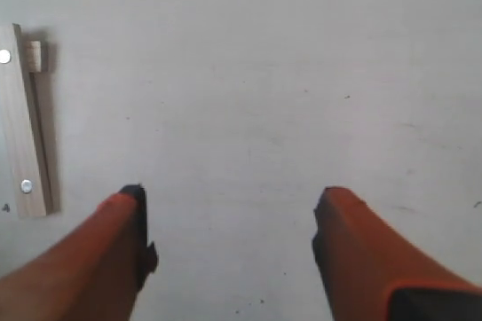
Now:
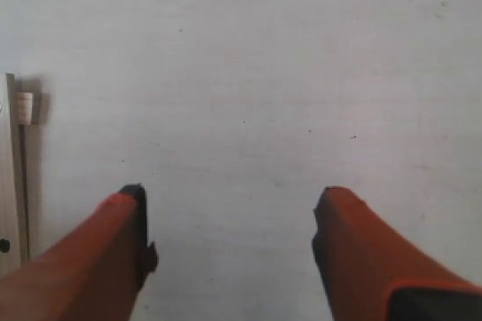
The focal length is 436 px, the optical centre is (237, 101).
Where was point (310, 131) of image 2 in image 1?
[304, 87]
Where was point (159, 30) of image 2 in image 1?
out of view
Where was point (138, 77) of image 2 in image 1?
[141, 34]
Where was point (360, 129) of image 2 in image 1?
[353, 86]
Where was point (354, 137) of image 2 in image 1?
[346, 92]
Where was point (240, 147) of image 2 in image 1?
[237, 102]
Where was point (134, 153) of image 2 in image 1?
[136, 107]
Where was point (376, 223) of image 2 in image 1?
on the gripper
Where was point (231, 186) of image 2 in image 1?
[228, 139]
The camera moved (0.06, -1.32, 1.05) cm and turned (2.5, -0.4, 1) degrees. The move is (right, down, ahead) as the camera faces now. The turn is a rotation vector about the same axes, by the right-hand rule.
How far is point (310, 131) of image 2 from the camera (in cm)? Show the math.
Match in image 1: (304, 87)
Lens distortion: small
Corrected for the turn = (304, 87) rotated by (-2.5, 0.4, -1) degrees = (307, 105)
Disparity in y = 105 - 131 = -26 px
Pixels from centre = 105 - 101 = 4 px
Depth = (focal length * move down - pixels from centre * move ahead) / disparity = (436 * (-1.32) - 4 * 1.05) / (-26) = (-575.52 - 4.2) / (-26) = -579.72 / (-26) = 22.3 cm
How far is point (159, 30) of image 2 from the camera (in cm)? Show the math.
Match in image 1: out of view, so can't triangulate
Depth: about 24.3 cm
